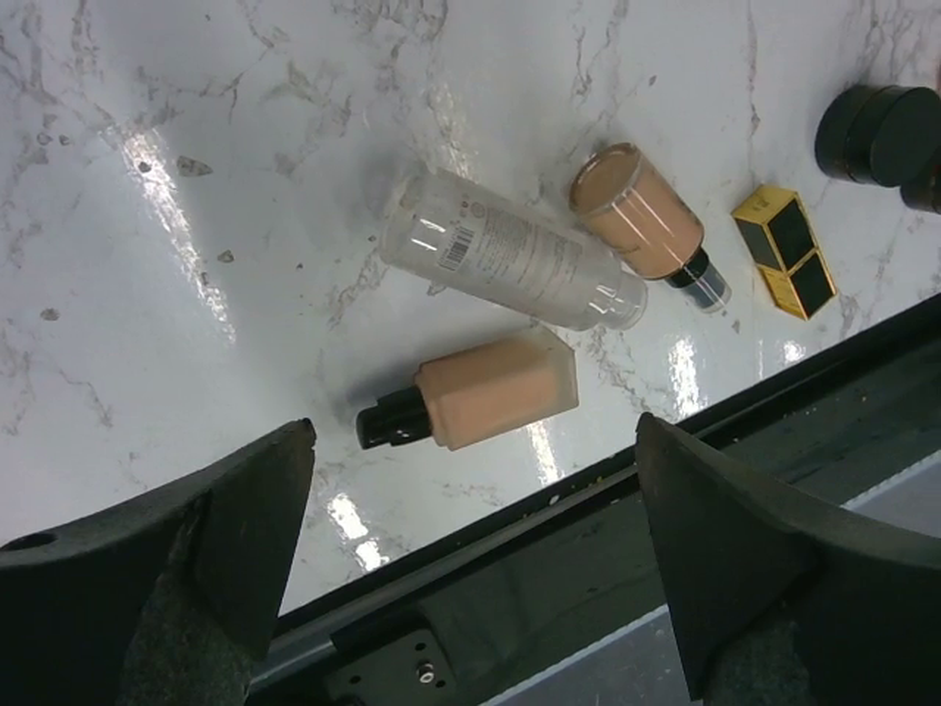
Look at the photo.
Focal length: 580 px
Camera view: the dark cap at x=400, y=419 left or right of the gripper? Left, as far as I can tell.
